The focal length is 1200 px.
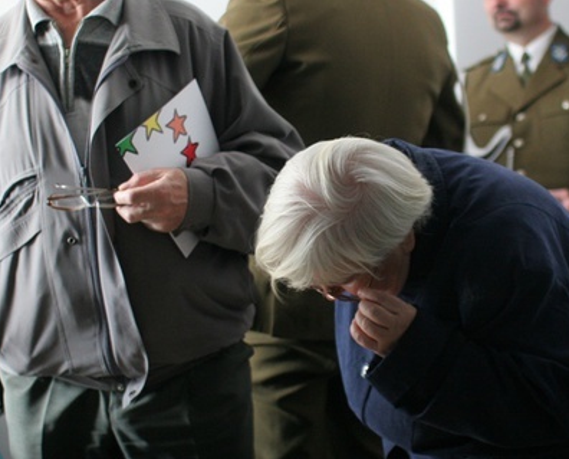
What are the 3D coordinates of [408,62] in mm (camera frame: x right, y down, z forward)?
(310, -415, 2991)

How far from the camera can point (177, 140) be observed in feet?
7.22

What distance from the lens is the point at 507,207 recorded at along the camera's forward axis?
1.91 m

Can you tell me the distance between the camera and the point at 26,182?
7.18ft

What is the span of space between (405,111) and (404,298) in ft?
3.47

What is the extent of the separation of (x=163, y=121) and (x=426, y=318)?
65 centimetres

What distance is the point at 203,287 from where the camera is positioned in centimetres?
219

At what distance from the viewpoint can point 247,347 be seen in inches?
92.4

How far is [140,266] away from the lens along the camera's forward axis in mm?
2162

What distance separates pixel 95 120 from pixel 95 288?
0.99 ft

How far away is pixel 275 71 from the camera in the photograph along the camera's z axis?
2.89 meters

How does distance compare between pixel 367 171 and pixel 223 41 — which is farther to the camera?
pixel 223 41

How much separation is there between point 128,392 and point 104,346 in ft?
0.32

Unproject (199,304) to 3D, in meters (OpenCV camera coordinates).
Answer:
(-0.16, 0.14, 2.18)

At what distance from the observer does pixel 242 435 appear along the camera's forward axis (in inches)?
90.0

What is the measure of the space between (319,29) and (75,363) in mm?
1125

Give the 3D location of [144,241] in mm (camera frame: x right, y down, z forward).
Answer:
(-254, 21, 2173)

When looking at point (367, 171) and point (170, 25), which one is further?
point (170, 25)

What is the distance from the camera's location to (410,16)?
3.04m

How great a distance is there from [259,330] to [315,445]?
0.32m
